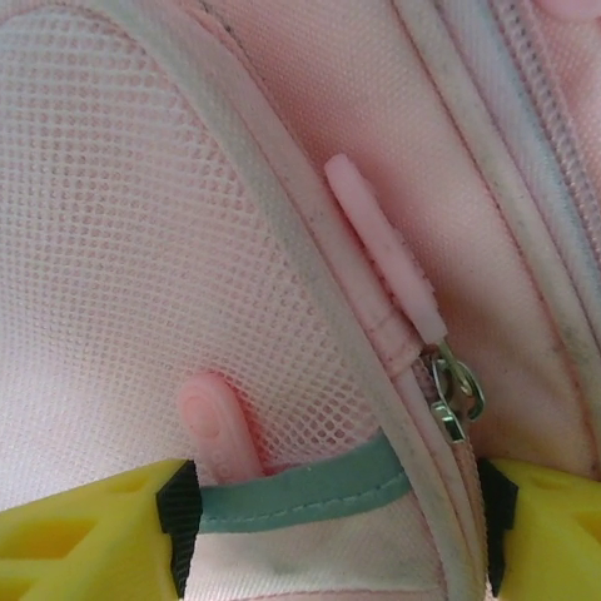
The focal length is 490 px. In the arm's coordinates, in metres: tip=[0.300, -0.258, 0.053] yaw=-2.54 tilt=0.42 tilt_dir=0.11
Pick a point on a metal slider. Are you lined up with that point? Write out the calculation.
Metal slider: pixel (455, 395)
Where the gripper would land: (338, 483)
Offset right in the image ≈ 0.022 m
Offset up in the image ≈ 0.025 m
Image right, in the arm's axes = (cos(yaw), sin(yaw)) = (cos(-2.54), sin(-2.54)) = (-0.824, -0.566)
Image up, in the arm's axes = (-sin(yaw), cos(yaw)) = (0.566, -0.824)
Move = offset right * image right + offset up * image up = 0.022 * (-0.824, -0.566) + 0.025 * (0.566, -0.824) = (-0.004, -0.033) m
Target = tip + move = (0.300, -0.258) + (-0.004, -0.033) = (0.296, -0.291) m
Length of the move = sqrt((-0.004)^2 + (-0.033)^2) = 0.033 m
Lined up (within 0.02 m)? 0.033 >= 0.02, so no
